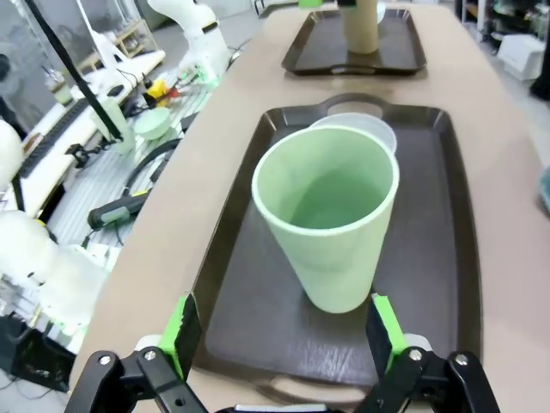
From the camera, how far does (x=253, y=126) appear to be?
508 mm

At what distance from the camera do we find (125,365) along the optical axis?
8.7cm

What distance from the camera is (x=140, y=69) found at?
1094 millimetres

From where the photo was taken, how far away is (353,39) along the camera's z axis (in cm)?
56.1

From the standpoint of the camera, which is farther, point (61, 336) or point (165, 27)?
point (165, 27)

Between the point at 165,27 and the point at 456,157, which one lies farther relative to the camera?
the point at 165,27

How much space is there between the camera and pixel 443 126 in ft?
1.292

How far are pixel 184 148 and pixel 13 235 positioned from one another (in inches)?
12.83

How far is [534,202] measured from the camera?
0.304 meters

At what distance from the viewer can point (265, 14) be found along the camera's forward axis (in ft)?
11.543

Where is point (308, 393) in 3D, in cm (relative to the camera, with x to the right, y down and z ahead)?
(2.6, 15.4, 23.7)

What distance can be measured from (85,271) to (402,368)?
57.6cm

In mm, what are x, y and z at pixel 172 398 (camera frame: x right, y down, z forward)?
(-29, 51, 71)

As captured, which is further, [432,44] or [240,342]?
[432,44]

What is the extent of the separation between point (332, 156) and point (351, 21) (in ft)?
1.536

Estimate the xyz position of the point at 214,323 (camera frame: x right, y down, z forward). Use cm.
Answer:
(-6.7, 11.5, 31.0)

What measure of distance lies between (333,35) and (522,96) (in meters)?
1.966

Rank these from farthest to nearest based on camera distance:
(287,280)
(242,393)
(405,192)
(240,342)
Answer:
(405,192) > (287,280) > (240,342) > (242,393)

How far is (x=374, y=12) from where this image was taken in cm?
50.2

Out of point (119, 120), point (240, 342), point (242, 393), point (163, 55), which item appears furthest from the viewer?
point (163, 55)

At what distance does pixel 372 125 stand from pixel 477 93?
0.901 ft

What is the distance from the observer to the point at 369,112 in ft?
1.444

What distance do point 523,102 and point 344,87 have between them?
204.0cm
